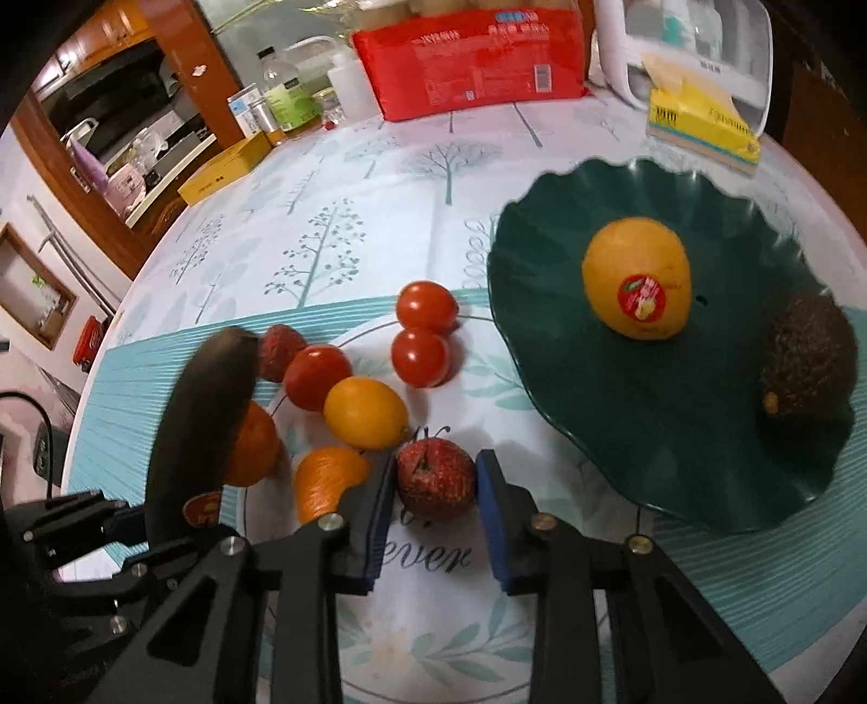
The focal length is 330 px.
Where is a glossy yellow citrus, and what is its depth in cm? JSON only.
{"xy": [366, 414], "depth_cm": 12.8}
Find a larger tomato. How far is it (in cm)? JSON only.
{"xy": [317, 376], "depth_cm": 14.5}
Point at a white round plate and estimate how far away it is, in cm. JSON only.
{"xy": [434, 639], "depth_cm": 10.3}
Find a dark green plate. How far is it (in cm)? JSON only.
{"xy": [678, 461], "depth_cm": 10.3}
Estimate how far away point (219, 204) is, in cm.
38.0
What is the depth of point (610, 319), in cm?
12.6
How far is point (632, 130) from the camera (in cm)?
24.4
